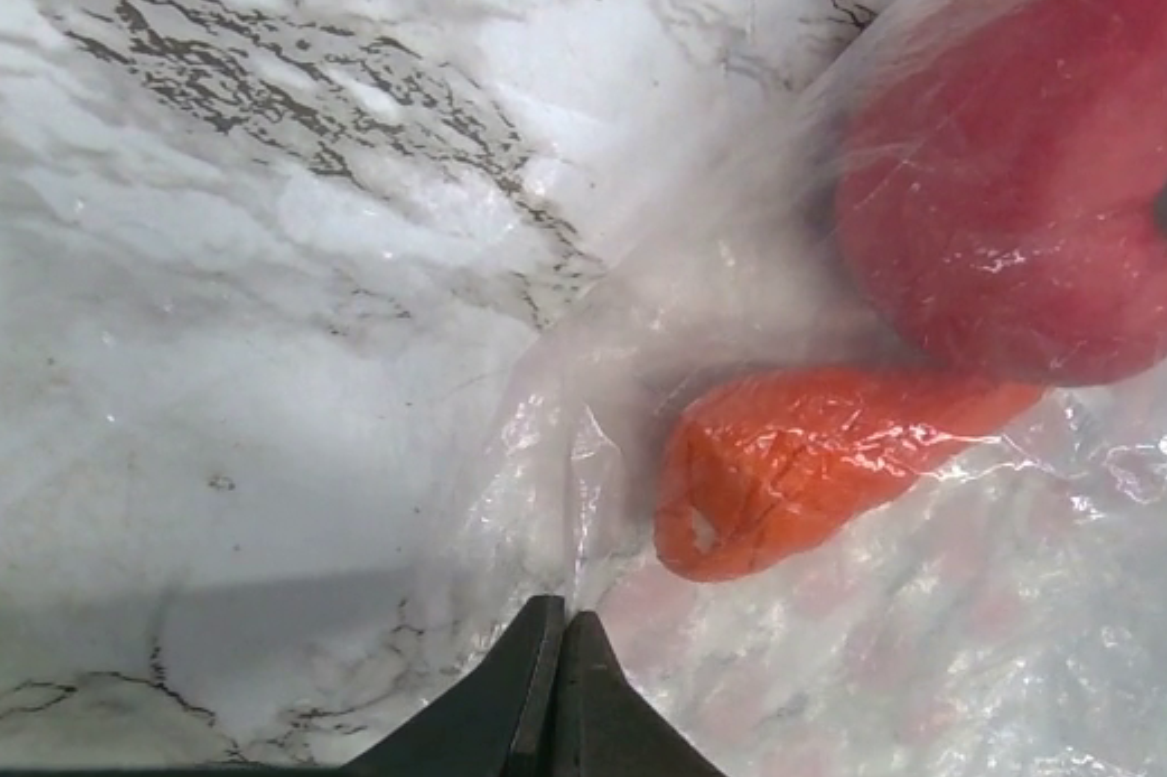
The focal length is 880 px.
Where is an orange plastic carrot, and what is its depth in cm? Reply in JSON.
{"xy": [811, 455], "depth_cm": 16.0}
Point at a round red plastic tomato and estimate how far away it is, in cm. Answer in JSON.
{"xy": [1035, 175], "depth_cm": 15.4}
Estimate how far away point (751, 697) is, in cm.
22.3
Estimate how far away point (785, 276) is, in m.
0.176
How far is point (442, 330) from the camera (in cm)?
14.9
